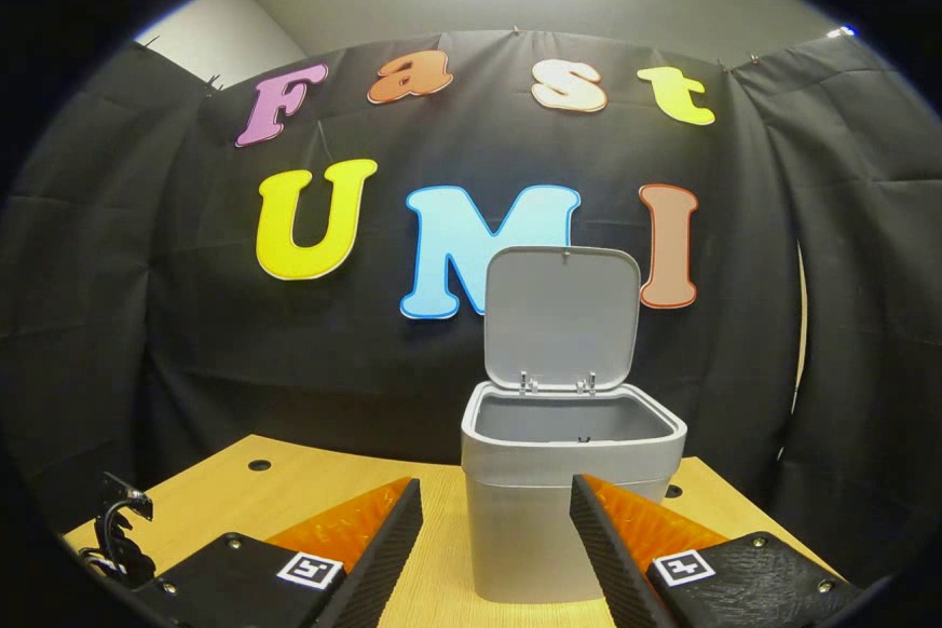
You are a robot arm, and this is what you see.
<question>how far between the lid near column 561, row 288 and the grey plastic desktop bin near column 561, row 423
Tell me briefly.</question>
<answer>Just about 8.2 inches.</answer>
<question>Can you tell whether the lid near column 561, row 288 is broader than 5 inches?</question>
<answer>Yep</answer>
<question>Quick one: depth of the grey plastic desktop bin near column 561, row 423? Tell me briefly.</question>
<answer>17.8 inches, roughly.</answer>
